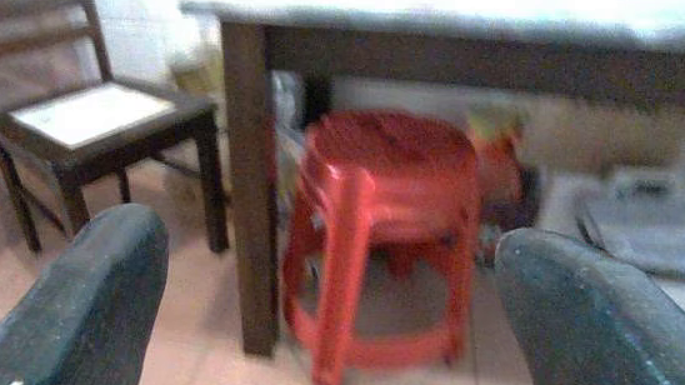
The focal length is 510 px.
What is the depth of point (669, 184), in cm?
106.4
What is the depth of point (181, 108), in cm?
108.7
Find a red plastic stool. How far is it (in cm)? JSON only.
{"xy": [388, 178], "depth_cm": 79.0}
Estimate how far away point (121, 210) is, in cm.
9.2
